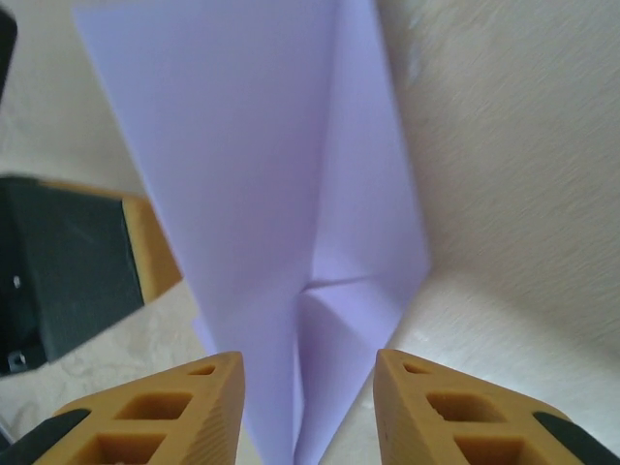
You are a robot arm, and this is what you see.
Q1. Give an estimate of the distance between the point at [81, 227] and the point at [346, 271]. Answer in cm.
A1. They're about 8.8 centimetres apart.

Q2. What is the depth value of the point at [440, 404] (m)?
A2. Somewhere near 0.072 metres.

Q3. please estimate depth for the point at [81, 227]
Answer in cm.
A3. Maybe 11.9 centimetres.

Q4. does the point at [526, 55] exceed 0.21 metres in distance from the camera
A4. Nope

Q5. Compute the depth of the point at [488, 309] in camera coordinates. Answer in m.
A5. I'd say 0.112 metres.

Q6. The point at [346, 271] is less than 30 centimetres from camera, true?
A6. Yep

